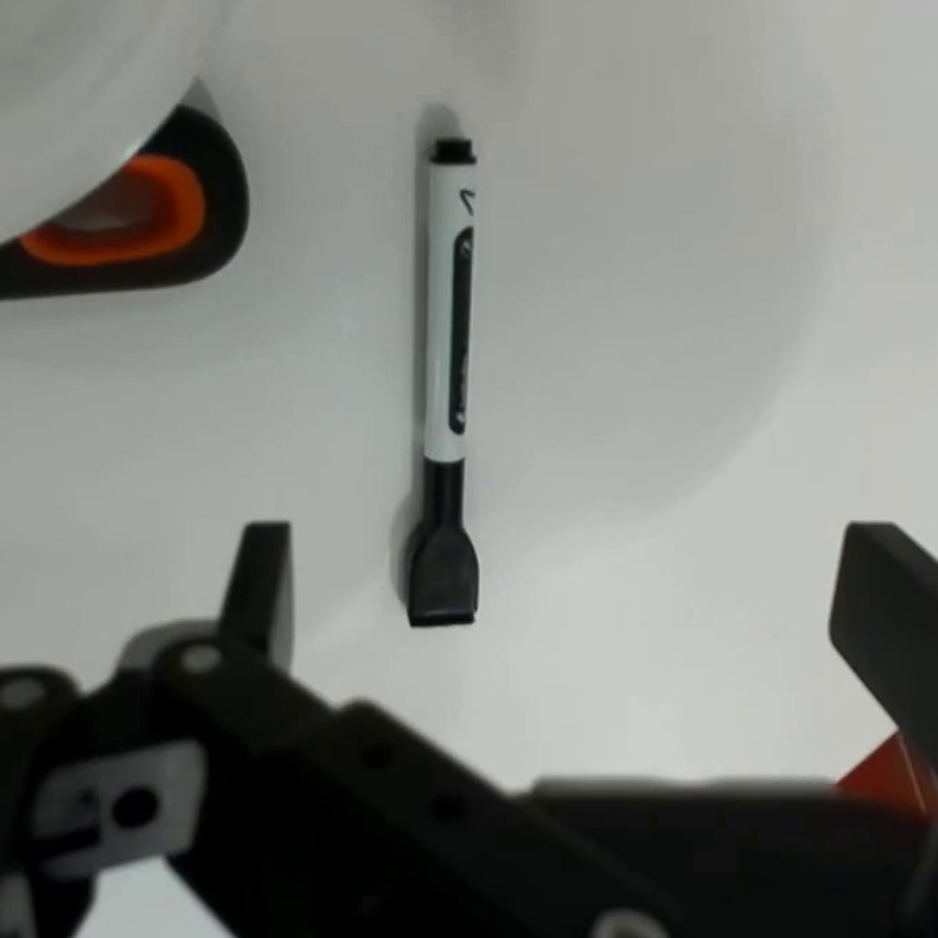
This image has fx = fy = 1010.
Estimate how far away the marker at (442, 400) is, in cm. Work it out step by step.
Actual size ≈ 12.6 cm
Edge pixels: (442, 140), (442, 625)
Apparent size = 625 - 140 = 485 px
Depth = focal length · actual size / apparent size = 1010 · 12.6 / 485 = 26.2 cm
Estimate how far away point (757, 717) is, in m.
0.311
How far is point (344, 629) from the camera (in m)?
0.281
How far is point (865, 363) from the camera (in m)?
0.266
